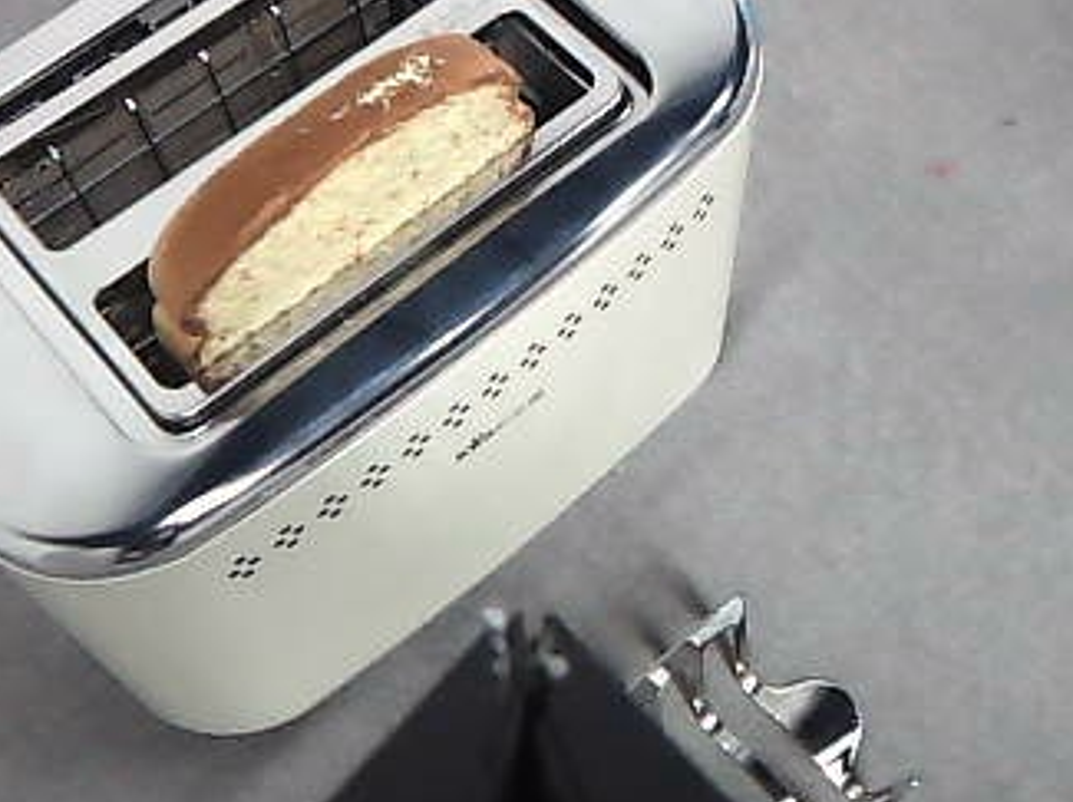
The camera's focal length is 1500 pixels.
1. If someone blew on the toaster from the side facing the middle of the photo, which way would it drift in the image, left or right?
left
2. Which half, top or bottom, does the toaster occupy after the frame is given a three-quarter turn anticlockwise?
top
